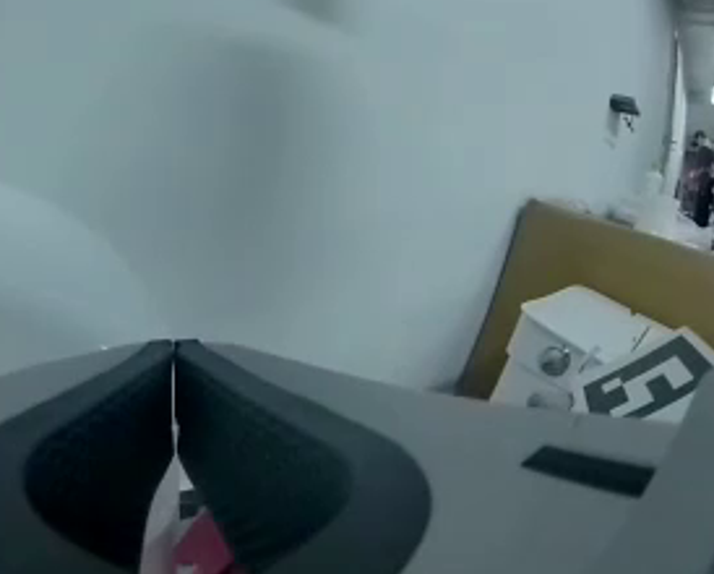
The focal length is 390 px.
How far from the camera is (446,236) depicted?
849 mm

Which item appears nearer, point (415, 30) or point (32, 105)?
point (32, 105)

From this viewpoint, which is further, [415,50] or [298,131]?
[415,50]

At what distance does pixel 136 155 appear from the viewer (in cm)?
34.2

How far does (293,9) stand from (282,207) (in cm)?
25.4

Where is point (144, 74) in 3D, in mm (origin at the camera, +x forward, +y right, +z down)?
(310, -197, -205)

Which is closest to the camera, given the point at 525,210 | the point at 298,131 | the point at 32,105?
the point at 32,105

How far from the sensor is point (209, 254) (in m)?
0.461

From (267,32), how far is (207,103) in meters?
0.116

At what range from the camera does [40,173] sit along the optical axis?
0.911 feet

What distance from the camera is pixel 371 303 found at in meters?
0.748

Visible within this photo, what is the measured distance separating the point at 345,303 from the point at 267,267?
0.192m

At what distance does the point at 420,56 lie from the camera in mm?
603

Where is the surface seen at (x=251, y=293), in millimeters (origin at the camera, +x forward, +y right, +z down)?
(538, -137, 12)

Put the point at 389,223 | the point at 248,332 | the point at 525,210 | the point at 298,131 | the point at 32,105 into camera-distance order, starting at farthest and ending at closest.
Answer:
the point at 525,210, the point at 389,223, the point at 248,332, the point at 298,131, the point at 32,105

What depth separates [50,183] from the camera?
0.950 feet

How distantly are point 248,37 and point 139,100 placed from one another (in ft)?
0.499

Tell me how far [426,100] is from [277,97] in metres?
0.308

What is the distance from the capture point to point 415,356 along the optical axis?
37.99 inches

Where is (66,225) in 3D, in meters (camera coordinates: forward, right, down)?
(0.325, -0.284, -0.046)

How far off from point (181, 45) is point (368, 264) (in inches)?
18.24

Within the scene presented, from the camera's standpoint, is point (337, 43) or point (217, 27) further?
point (337, 43)

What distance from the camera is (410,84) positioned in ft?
1.990
